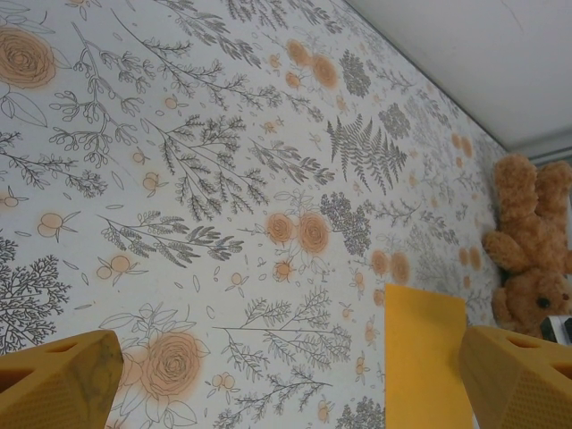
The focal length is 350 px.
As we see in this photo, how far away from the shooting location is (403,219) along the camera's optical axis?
17.91 inches

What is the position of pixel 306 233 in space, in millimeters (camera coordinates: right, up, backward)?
(23, -19, -342)

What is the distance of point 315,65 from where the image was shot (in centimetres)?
39.9

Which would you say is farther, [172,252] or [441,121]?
[441,121]

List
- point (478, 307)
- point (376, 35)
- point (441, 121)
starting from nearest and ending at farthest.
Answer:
1. point (376, 35)
2. point (478, 307)
3. point (441, 121)

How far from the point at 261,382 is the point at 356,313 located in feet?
0.42

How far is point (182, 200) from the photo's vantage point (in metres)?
0.27

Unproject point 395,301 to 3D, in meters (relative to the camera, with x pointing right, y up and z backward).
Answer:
(0.133, -0.102, -0.412)

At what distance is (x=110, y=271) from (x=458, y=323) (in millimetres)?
463

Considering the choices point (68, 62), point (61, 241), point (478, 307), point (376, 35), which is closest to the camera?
point (61, 241)

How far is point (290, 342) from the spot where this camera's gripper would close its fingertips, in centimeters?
22.8

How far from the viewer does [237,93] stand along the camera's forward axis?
0.32 metres

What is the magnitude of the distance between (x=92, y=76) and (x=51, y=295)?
14.9 centimetres

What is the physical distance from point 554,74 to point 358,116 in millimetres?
463

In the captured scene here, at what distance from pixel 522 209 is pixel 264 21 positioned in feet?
1.76

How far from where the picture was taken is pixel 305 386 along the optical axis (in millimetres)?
309

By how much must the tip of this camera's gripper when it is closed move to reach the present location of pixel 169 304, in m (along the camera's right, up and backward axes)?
(-0.082, -0.028, -0.154)

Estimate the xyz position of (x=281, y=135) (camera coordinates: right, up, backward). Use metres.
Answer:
(0.000, 0.078, -0.346)

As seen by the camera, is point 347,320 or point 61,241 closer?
point 61,241

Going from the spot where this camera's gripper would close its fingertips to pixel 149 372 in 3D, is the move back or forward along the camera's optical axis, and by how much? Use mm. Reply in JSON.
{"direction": "forward", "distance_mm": 138}

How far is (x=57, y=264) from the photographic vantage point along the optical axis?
0.691 feet

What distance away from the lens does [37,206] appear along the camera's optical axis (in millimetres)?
210

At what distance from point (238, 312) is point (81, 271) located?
0.386 feet

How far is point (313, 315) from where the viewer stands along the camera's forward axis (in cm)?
32.9

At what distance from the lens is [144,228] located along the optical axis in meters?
0.25

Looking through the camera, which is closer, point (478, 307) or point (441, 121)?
point (478, 307)

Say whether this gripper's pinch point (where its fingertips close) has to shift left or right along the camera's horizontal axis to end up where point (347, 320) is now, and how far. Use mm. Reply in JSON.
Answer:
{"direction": "right", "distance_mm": 64}
